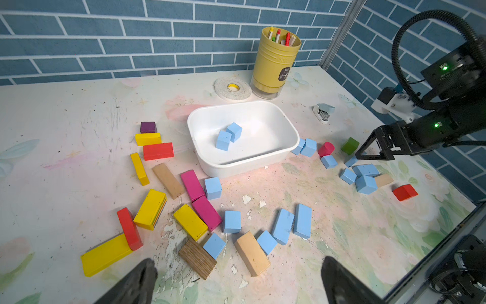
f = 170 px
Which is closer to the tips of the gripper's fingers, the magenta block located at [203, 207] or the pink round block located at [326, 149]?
The magenta block.
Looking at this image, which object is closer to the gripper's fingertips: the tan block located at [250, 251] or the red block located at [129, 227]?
The tan block.
